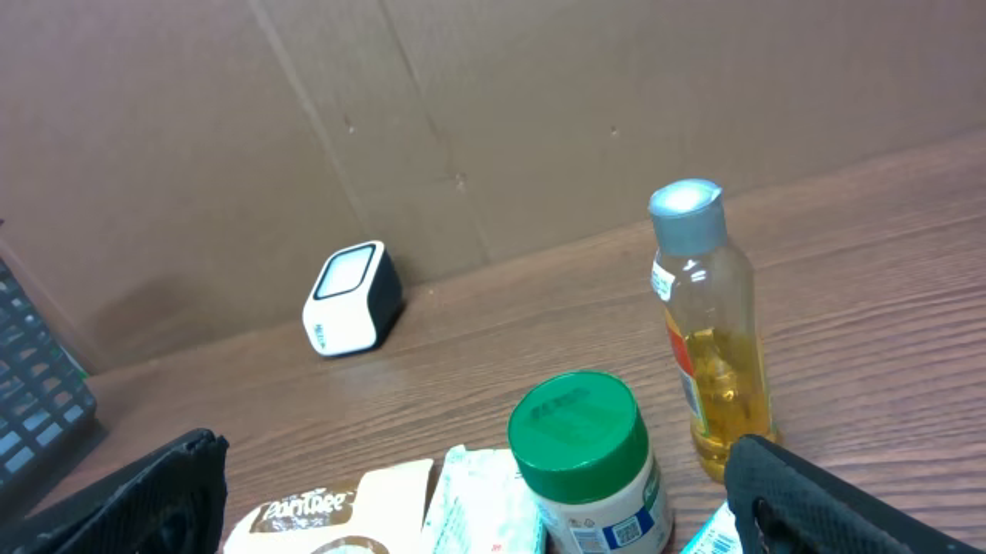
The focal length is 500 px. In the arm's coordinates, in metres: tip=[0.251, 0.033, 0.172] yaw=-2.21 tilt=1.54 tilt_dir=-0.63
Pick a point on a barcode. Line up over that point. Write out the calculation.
Barcode: pixel (627, 530)
Going straight down, the gripper lands: below the image
Error right in the image ≈ 0.012 m
Error up in the image ≈ 0.085 m
Image right, in the arm's axes = (cos(yaw), sin(yaw)) = (cos(-2.21), sin(-2.21)) = (-0.597, -0.803)
Image up, in the arm's axes = (-sin(yaw), cos(yaw)) = (0.803, -0.597)
Move = error right × image right + error up × image up = 0.012 × (-0.597, -0.803) + 0.085 × (0.803, -0.597) = (0.061, -0.060) m
Target = tip + move = (0.251, 0.033) + (0.061, -0.060) = (0.312, -0.027) m
Distance to move = √(0.061² + (-0.060)²) = 0.086 m
Lined up to begin with (within 0.02 m)? 0.086 ≥ 0.02, so no
